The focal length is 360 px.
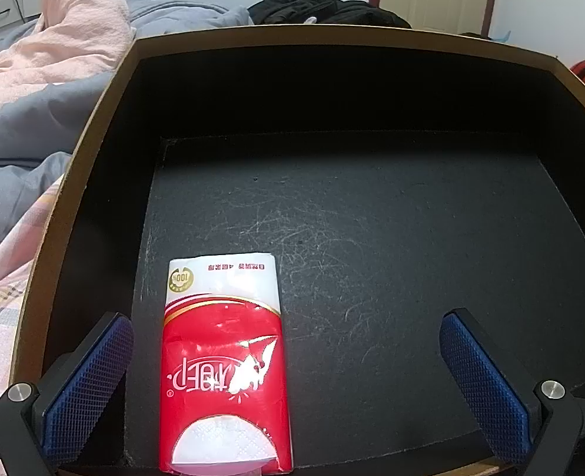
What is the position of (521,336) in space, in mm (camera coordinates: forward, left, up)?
(173, -132, -59)

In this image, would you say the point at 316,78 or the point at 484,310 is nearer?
the point at 484,310

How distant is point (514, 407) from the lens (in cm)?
6.7

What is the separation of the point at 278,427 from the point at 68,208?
0.128m

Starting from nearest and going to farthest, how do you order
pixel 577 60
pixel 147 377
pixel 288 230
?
pixel 147 377
pixel 288 230
pixel 577 60

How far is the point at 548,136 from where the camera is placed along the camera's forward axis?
241 mm

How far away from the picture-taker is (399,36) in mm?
211

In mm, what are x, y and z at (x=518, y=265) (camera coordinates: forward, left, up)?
(203, -147, -21)

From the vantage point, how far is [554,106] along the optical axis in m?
0.227

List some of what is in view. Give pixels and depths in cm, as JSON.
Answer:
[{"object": "black-lined cardboard box", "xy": [399, 56], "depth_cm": 22.2}]

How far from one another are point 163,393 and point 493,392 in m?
0.125

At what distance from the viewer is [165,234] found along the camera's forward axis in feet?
0.697

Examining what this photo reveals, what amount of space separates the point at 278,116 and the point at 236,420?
208 mm

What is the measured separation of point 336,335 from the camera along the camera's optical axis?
182mm

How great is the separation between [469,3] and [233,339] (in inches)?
113.99

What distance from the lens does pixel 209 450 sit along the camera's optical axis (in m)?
0.121

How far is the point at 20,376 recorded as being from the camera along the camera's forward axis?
0.087m

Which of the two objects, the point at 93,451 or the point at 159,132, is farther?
the point at 159,132
